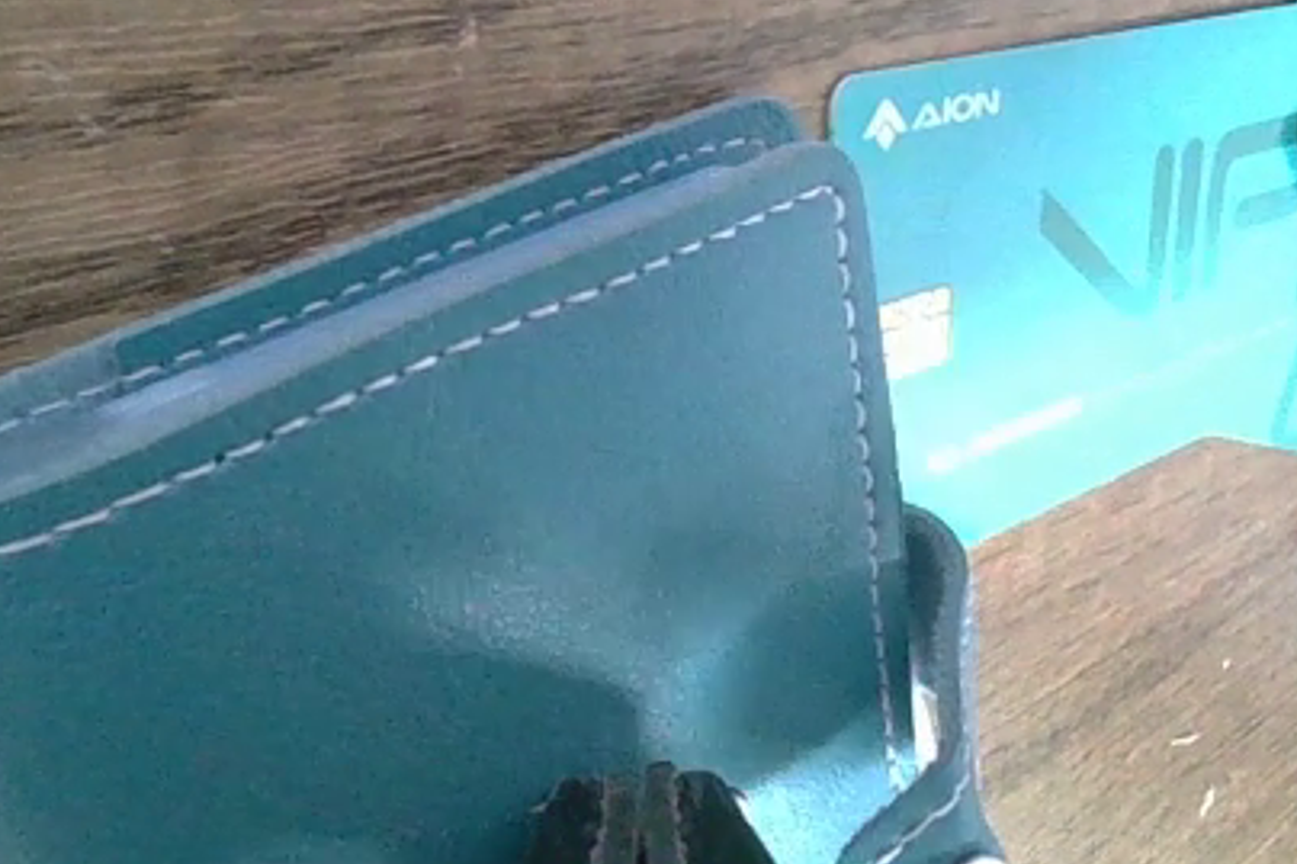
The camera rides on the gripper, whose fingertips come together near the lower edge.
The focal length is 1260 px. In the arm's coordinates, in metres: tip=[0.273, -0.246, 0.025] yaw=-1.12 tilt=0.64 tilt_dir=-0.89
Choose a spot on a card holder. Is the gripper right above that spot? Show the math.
Card holder: at (229, 618)
Going straight down, the gripper lands at: (508, 735)
Offset right in the picture ≈ -0.028 m
Offset up in the picture ≈ 0.027 m
Picture right, in the arm's axes = (cos(yaw), sin(yaw)) = (cos(-1.12), sin(-1.12)) = (0.436, -0.900)
Picture up, in the arm's axes = (-sin(yaw), cos(yaw)) = (0.900, 0.436)
Move = offset right × picture right + offset up × picture up = -0.028 × (0.436, -0.900) + 0.027 × (0.900, 0.436) = (0.012, 0.037) m
New position = tip + move = (0.273, -0.246) + (0.012, 0.037) = (0.285, -0.209) m
Length of the move = √(0.012² + 0.037²) = 0.039 m
Lined up (within 0.02 m)? 0.039 ≥ 0.02, so no
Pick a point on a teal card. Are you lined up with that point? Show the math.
Teal card: at (1109, 268)
Going straight down, the gripper lands at: (508, 735)
Offset right in the picture ≈ 0.080 m
Offset up in the picture ≈ 0.031 m
Picture right, in the arm's axes = (cos(yaw), sin(yaw)) = (cos(-1.12), sin(-1.12)) = (0.436, -0.900)
Picture up, in the arm's axes = (-sin(yaw), cos(yaw)) = (0.900, 0.436)
Move = offset right × picture right + offset up × picture up = 0.080 × (0.436, -0.900) + 0.031 × (0.900, 0.436) = (0.063, -0.058) m
New position = tip + move = (0.273, -0.246) + (0.063, -0.058) = (0.336, -0.304) m
Length of the move = √(0.063² + (-0.058)²) = 0.086 m
Lined up (within 0.02 m)? 0.086 ≥ 0.02, so no
